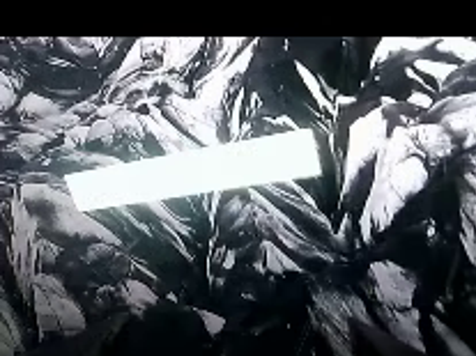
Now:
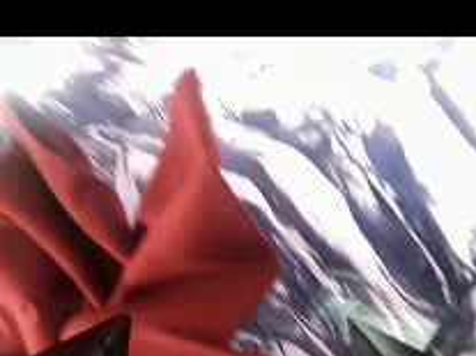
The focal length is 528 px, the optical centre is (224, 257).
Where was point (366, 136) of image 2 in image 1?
[140, 137]
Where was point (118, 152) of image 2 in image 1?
[12, 185]
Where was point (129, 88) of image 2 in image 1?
[20, 142]
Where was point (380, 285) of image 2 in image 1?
[165, 216]
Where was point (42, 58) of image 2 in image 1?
out of view
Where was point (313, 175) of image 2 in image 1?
[122, 164]
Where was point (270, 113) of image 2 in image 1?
[97, 137]
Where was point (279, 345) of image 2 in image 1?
[125, 286]
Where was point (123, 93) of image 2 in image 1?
[15, 146]
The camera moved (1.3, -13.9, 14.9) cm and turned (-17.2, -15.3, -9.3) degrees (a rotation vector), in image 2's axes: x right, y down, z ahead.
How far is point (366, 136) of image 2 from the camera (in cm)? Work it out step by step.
Match in image 1: (140, 137)
Lens distortion: small
Corrected for the turn = (140, 137) rotated by (17.2, 15.3, 9.3) degrees = (318, -50)
Parallax in y = -50 - 136 = -186 px
Pixels from centre = -50 - 257 = -307 px
Depth = (focal length · move down - pixels from centre · move ahead) / parallax = (528 · (-13.9) - (-307) · 14.9) / (-186) = (-7339.2 - (-4574.3)) / (-186) = -2764.9 / (-186) = 14.9 cm
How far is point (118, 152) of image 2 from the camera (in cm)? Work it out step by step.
Match in image 1: (12, 185)
Lens distortion: small
Corrected for the turn = (12, 185) rotated by (17.2, 15.3, 9.3) degrees = (179, -2)
Parallax in y = -2 - 152 = -154 px
Pixels from centre = -2 - 257 = -259 px
Depth = (focal length · move down - pixels from centre · move ahead) / parallax = (528 · (-13.9) - (-259) · 14.9) / (-154) = (-7339.2 - (-3859.1)) / (-154) = -3480.1 / (-154) = 22.6 cm
